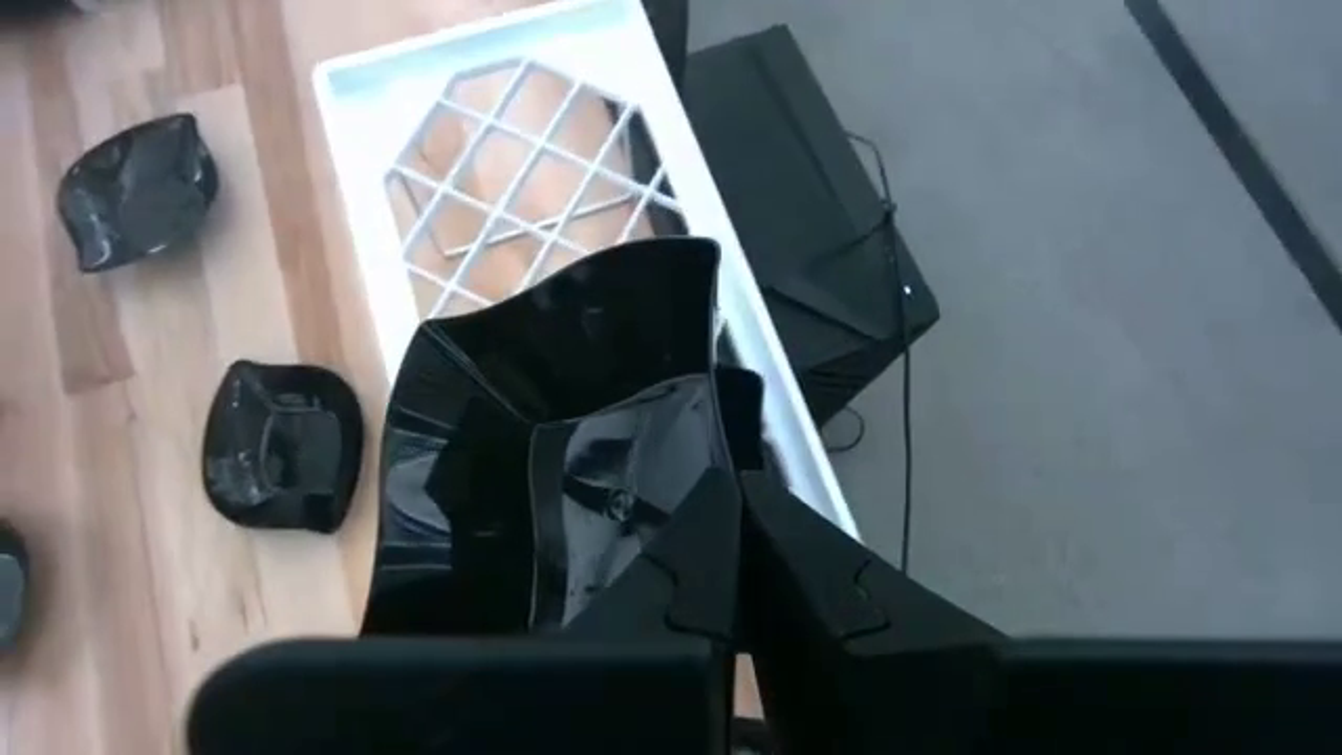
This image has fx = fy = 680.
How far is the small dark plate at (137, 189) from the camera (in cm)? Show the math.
Physical size ≈ 7.4 cm
Opposite edges: (116, 136), (161, 251)
Apparent size = √((161 − 116)² + (251 − 136)²) = 123 px
Depth = focal length × physical size ÷ apparent size = 680 × 7.4 ÷ 123 = 40.9 cm
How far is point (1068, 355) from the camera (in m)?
1.321
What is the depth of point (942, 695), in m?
0.042
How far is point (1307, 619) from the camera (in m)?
1.193
